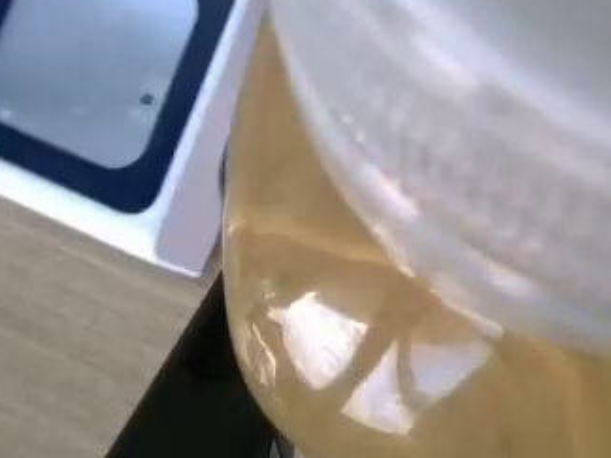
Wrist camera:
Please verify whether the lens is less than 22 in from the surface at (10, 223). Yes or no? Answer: Yes.
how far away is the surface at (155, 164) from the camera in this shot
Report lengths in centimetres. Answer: About 21.5 cm.
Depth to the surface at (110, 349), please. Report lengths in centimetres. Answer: About 27.1 cm.
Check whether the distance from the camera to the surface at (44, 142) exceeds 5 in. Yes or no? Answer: Yes.
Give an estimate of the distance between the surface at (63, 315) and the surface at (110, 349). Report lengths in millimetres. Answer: About 25 mm.
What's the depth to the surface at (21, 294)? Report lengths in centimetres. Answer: About 28.1 cm.
